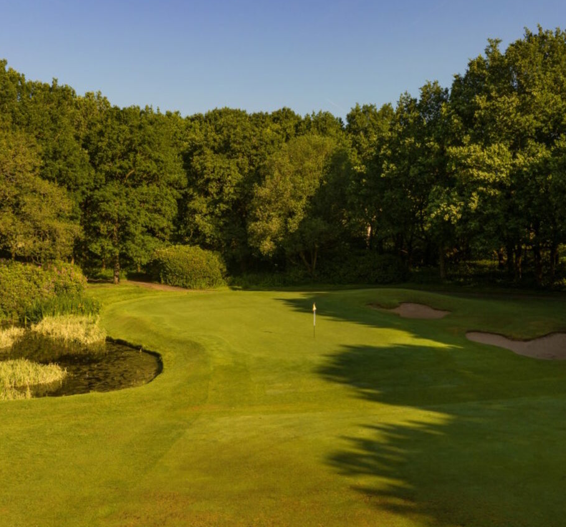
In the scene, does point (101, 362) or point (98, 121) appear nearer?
point (101, 362)

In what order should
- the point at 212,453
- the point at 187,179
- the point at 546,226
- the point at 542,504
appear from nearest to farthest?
the point at 542,504 → the point at 212,453 → the point at 546,226 → the point at 187,179

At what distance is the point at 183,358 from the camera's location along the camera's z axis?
20.8m

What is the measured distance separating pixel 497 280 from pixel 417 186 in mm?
12447

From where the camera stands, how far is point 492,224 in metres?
37.8

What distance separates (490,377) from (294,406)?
7.32 m

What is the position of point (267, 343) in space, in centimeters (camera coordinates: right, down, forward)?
(-72, 368, 2139)

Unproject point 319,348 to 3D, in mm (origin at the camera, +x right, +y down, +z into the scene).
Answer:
(1584, 3704, 20302)

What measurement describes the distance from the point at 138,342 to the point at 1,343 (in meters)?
7.32

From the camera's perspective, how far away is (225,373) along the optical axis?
17827 millimetres

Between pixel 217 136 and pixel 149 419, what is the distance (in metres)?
54.4

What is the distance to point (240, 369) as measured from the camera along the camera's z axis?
1817 cm

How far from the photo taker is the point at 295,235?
2092 inches

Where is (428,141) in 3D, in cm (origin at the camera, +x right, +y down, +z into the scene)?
(1408, -1175, 4534)

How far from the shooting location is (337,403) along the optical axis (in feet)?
46.1

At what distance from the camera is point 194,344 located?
73.1 ft

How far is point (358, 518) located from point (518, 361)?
14413mm

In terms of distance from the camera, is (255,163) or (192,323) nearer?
(192,323)

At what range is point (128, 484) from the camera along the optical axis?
337 inches

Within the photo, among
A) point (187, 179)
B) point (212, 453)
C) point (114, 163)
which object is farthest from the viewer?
point (187, 179)

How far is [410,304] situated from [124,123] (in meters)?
39.9

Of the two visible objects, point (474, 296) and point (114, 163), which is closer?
point (474, 296)

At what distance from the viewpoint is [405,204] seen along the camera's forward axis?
1835 inches
